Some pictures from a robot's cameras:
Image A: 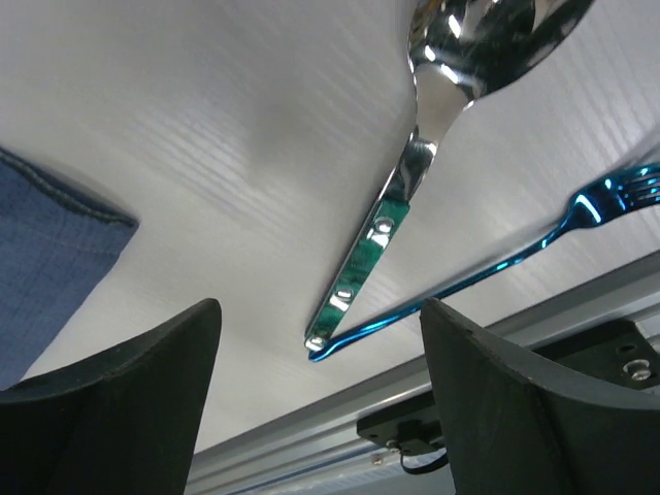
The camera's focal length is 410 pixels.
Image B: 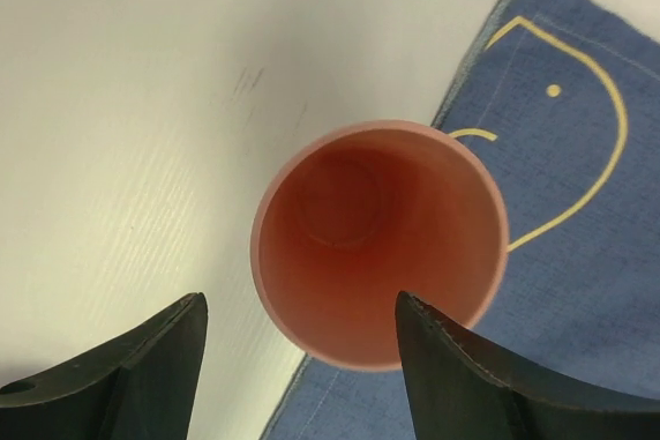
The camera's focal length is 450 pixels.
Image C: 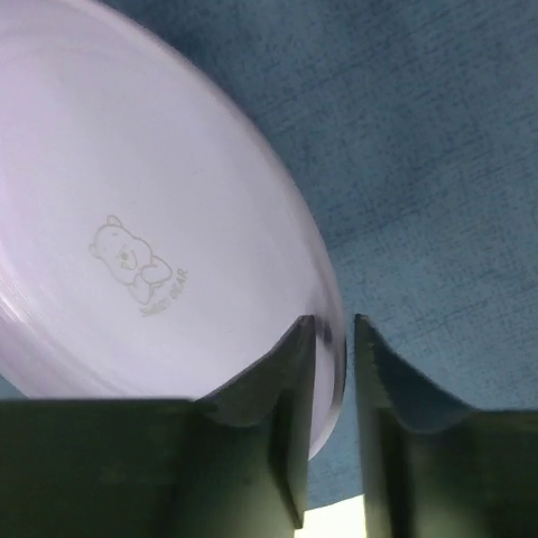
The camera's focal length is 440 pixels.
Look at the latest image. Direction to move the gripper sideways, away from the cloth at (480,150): left.
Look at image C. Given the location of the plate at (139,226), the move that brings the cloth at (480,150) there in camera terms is 5.4 inches to the left, 1.2 inches down and 0.1 inches back.
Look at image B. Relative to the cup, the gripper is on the left.
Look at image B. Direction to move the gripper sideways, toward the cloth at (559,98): right.
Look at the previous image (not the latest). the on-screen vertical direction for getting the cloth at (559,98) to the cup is down
